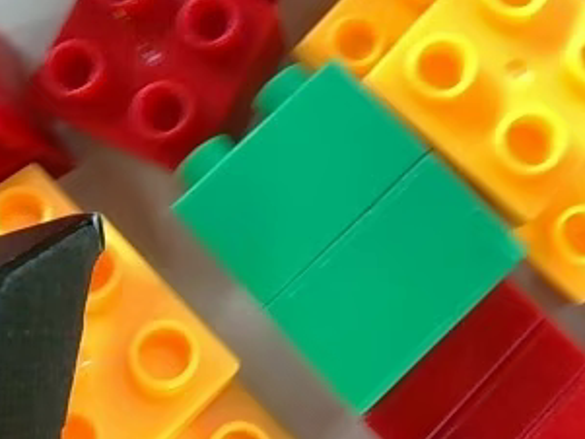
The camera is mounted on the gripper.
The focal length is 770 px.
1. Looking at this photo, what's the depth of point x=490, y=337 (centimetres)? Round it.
12 cm
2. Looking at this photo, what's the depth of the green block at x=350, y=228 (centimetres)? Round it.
11 cm
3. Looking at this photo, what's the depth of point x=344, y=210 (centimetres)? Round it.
11 cm
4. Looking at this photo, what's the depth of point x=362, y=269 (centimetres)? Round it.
10 cm
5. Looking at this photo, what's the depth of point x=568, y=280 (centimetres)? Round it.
12 cm
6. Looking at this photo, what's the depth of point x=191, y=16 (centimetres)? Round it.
11 cm
